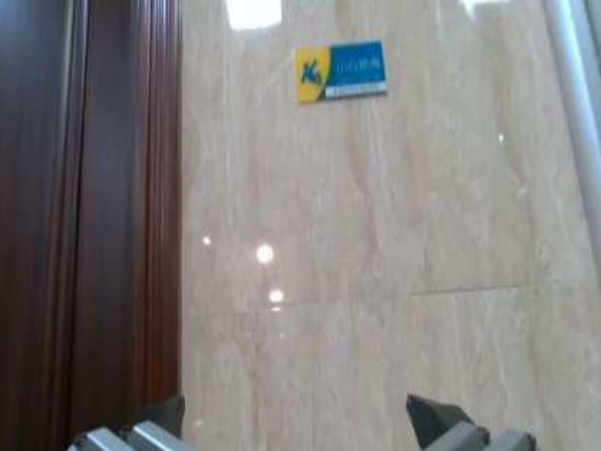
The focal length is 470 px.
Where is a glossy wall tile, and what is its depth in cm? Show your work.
Position in the image: (385, 247)
Edges: (182, 247), (588, 247)
Size in the image = 588 - 182 = 406 px
True size ≈ 57.7 cm
Depth = focal length · true size / size in the image = 470 · 57.7 / 406 = 66.8 cm
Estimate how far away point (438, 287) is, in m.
0.649
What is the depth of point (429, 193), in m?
0.680
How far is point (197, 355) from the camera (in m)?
0.651
